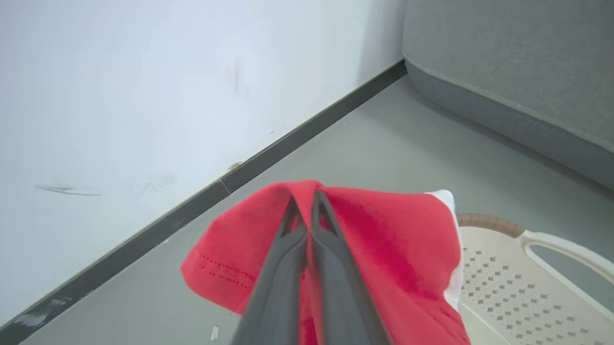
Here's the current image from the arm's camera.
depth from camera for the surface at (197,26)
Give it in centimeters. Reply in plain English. The distance from the camera to the surface at (197,26) is 28.4 cm.
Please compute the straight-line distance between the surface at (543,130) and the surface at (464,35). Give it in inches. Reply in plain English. The vector from the surface at (543,130) to the surface at (464,35) has a length of 6.6 in.
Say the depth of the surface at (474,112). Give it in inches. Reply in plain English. Along the camera's viewing axis, the surface at (474,112) is 15.4 in out.
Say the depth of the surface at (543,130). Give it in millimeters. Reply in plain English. Along the camera's viewing axis, the surface at (543,130) is 316 mm out.
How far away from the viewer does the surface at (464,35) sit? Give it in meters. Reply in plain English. Seen from the camera, the surface at (464,35) lies at a depth of 0.328 m.
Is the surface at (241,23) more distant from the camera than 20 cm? yes
